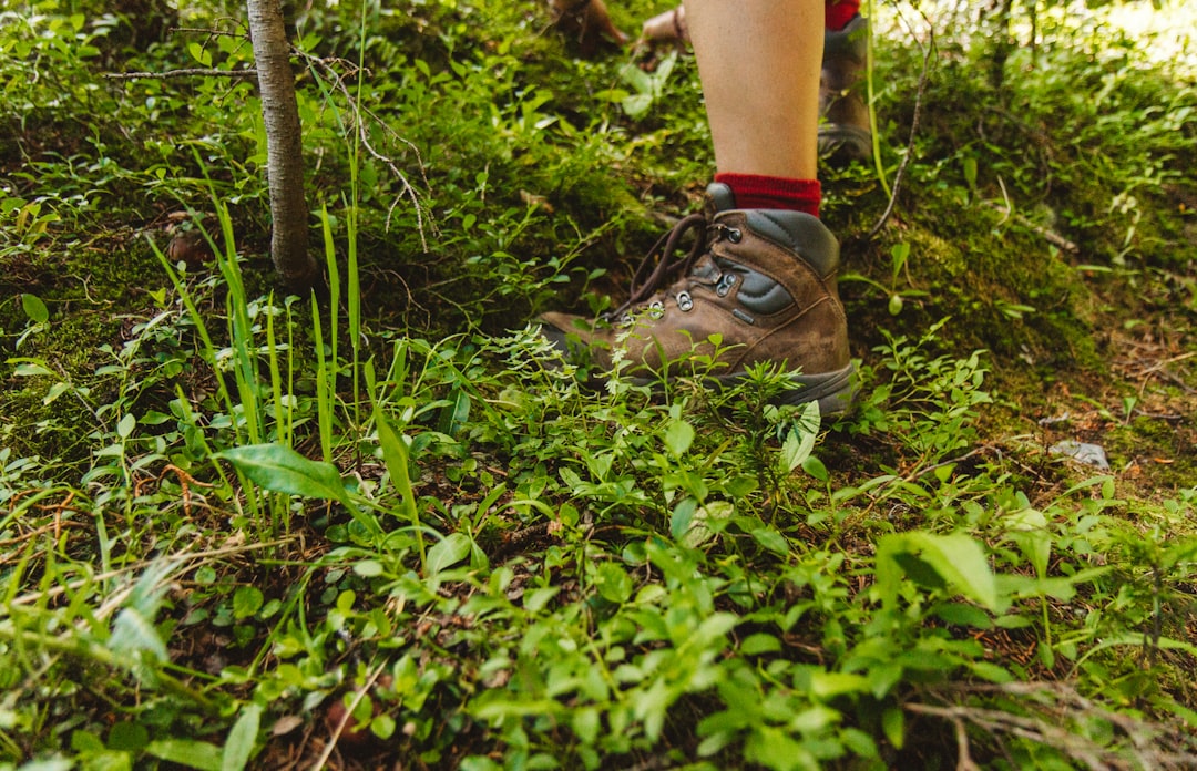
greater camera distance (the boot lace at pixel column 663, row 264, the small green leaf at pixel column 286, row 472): The boot lace
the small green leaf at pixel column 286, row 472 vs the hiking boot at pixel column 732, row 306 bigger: The hiking boot
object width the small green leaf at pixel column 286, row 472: 0.026 meters
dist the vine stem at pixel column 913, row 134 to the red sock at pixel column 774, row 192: 0.248 meters
